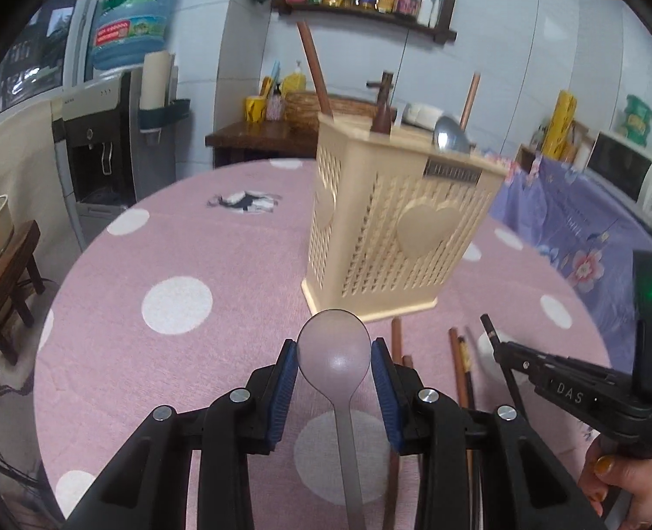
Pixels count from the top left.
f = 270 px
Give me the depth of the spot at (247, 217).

33.9 cm.

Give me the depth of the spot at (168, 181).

81.3 cm.

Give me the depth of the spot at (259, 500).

10.5 cm.

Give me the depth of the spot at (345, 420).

11.1 cm.

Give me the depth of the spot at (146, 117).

51.3 cm.

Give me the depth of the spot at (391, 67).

87.6 cm.

